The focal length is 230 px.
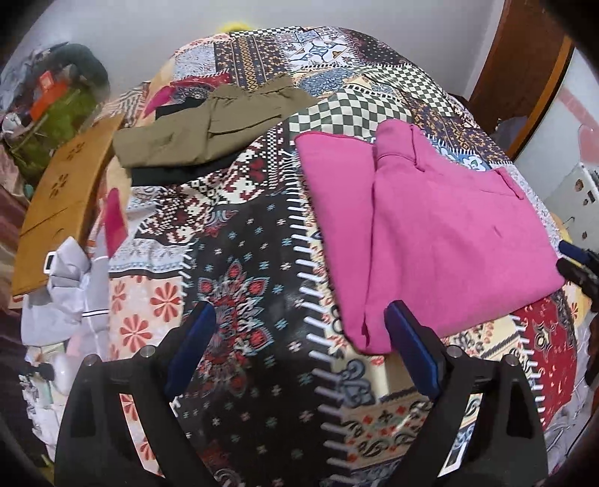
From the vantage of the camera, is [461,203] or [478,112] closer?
[461,203]

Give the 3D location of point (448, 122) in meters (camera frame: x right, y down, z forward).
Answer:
(0.326, -0.263, 0.382)

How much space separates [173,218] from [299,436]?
0.28 m

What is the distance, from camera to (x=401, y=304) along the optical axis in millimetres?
100

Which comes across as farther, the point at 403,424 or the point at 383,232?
the point at 383,232

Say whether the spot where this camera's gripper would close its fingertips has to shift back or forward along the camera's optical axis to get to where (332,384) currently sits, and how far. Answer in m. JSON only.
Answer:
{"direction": "back", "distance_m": 0.031}

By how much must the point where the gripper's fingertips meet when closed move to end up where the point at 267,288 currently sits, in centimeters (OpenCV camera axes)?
(-2.2, -0.4, 1.6)

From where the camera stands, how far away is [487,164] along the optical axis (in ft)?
1.03

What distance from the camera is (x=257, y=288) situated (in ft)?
0.49

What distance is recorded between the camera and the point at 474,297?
3.90 inches

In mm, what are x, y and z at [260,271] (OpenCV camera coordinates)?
(-28, 21, 157)

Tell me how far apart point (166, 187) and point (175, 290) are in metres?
0.16

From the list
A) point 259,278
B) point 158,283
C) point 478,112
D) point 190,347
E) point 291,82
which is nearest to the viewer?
point 190,347

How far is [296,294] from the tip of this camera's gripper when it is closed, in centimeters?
0.8

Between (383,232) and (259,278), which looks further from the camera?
(259,278)

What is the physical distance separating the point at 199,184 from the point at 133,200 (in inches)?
4.09

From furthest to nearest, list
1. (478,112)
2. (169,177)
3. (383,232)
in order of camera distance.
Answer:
(478,112) > (169,177) > (383,232)

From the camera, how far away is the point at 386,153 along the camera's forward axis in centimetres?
15.5

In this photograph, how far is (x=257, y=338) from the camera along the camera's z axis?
0.13 meters

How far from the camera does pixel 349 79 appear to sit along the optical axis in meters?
0.31

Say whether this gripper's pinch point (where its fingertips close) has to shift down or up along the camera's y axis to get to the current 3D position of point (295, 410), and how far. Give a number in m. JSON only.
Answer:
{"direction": "down", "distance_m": 0.051}

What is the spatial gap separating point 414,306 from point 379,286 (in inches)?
0.90

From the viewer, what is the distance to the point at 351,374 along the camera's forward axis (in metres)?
0.10

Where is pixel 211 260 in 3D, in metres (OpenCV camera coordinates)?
(-0.079, 0.017, 0.192)

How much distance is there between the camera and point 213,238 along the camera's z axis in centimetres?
20.1

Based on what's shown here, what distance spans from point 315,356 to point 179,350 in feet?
0.23

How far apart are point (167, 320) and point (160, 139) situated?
28.6 cm
